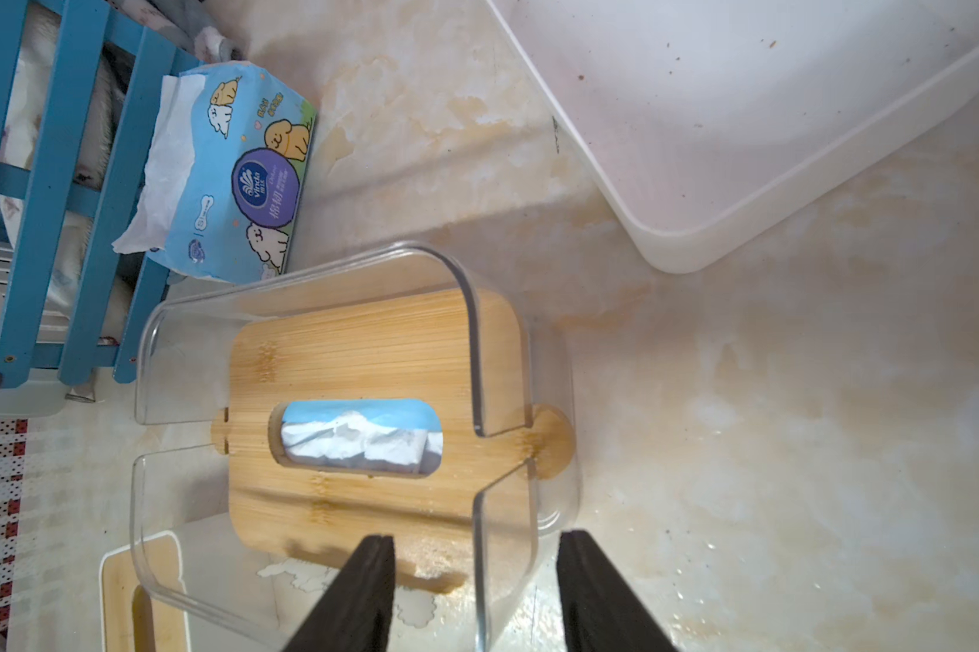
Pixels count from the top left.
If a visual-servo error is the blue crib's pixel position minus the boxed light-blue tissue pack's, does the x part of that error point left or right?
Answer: left
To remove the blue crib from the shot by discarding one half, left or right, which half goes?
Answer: left
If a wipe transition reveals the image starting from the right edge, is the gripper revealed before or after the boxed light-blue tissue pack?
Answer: before
